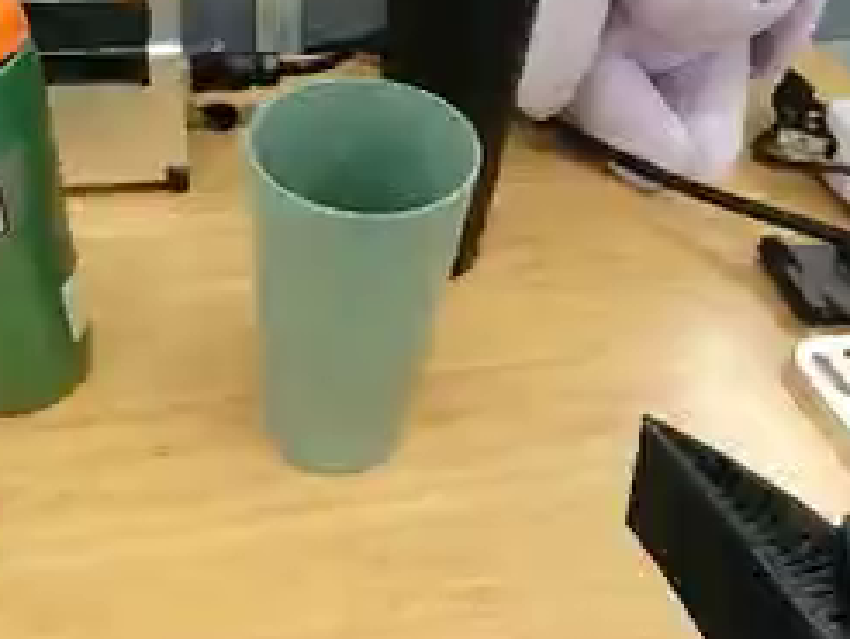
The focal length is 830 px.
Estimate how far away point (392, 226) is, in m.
0.27
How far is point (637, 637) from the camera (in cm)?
33.7
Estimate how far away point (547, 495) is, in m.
0.39
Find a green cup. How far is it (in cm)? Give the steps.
Location: (361, 164)
Opposite edges: (358, 82), (382, 462)
Size in pixels = sqrt((382 - 358)^2 + (462 - 82)^2) = 381 px
Actual size ≈ 17.3 cm
Distance from the camera = focal length * actual size / size in pixels = 830 * 17.3 / 381 = 37.7 cm
